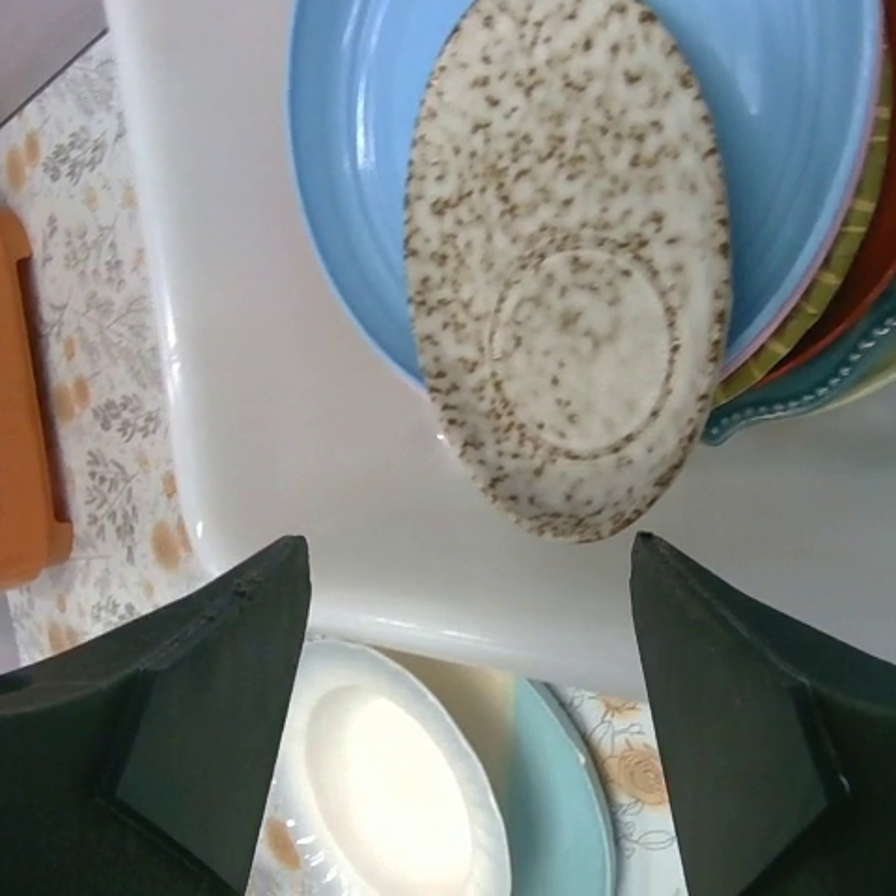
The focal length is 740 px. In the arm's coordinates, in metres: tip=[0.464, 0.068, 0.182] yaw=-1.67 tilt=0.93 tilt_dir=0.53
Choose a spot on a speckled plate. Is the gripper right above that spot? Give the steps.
Speckled plate: at (570, 219)
Spot straight below the gripper: (642, 487)
Gap right in the image ~ -0.032 m
Gap up in the image ~ 0.078 m
Image right, in the arm's axes = (cos(yaw), sin(yaw)) = (cos(-1.67), sin(-1.67)) = (-0.099, -0.995)
Image up, in the arm's axes = (-sin(yaw), cos(yaw)) = (0.995, -0.099)
Move = gap right * image right + gap up * image up = -0.032 * (-0.099, -0.995) + 0.078 * (0.995, -0.099) = (0.081, 0.024) m
Target = tip + move = (0.464, 0.068) + (0.081, 0.024) = (0.545, 0.092) m
Distance to move = sqrt(0.081**2 + 0.024**2) = 0.084 m
Lined up (within 0.02 m)? 0.084 >= 0.02, so no
